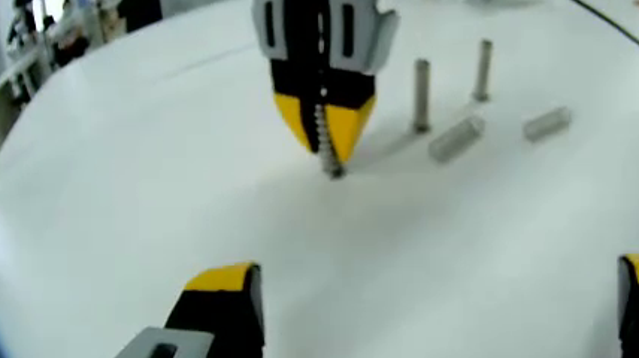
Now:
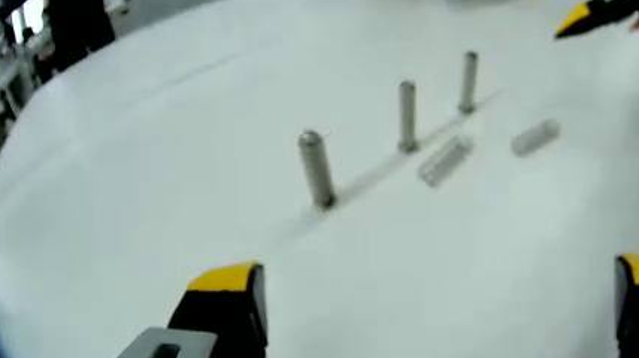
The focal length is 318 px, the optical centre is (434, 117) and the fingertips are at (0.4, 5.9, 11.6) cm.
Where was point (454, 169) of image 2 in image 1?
[465, 149]
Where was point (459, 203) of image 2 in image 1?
[468, 183]
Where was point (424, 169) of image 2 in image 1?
[435, 147]
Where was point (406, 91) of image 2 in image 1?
[420, 69]
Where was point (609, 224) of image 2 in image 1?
[620, 213]
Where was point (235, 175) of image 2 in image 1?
[245, 151]
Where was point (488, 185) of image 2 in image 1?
[498, 166]
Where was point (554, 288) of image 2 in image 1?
[561, 272]
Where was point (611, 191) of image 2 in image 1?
[622, 179]
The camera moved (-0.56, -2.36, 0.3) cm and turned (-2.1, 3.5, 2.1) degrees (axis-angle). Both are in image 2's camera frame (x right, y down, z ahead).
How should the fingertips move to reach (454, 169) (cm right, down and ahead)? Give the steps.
Match in image 1: (465, 149)
Lens distortion: small
Corrected for the turn = (465, 149) rotated by (2.1, -3.5, -2.1) degrees = (446, 136)
Shift in y = 136 − 169 = -33 px
Pixels from centre = 136 − 117 = 19 px
Depth = (focal length × move down − pixels from centre × move ahead) ÷ shift = (318 × (-2.36) − 19 × 0.3) ÷ (-33) = (-750.48 − 5.7) ÷ (-33) = -756.18 ÷ (-33) = 22.9 cm
Right of the camera = (x − centre x) × depth ÷ focal length = (454 − 434) × 22.9 ÷ 318 = 1.4 cm
Down from the camera = (y − centre y) × depth ÷ focal length = (169 − 117) × 22.9 ÷ 318 = 3.7 cm
Offset = (right, down, depth) − fingertips = (1.4, 3.7, 22.9) − (0.4, 5.9, 11.6) = (1.0, -2.2, 11.3) cm
Would closing now pinch that exact spot? no
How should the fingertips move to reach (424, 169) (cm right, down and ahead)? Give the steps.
Match in image 1: (435, 147)
Lens distortion: small
Corrected for the turn = (435, 147) rotated by (2.1, -3.5, -2.1) degrees = (416, 136)
Shift in y = 136 − 169 = -33 px
Pixels from centre = 136 − 117 = 19 px
Depth = (focal length × move down − pixels from centre × move ahead) ÷ shift = (318 × (-2.36) − 19 × 0.3) ÷ (-33) = (-750.48 − 5.7) ÷ (-33) = -756.18 ÷ (-33) = 22.9 cm
Right of the camera = (x − centre x) × depth ÷ focal length = (424 − 434) × 22.9 ÷ 318 = -0.7 cm
Down from the camera = (y − centre y) × depth ÷ focal length = (169 − 117) × 22.9 ÷ 318 = 3.7 cm
Offset = (right, down, depth) − fingertips = (-0.7, 3.7, 22.9) − (0.4, 5.9, 11.6) = (-1.1, -2.2, 11.3) cm
Would closing now pinch that exact spot? no
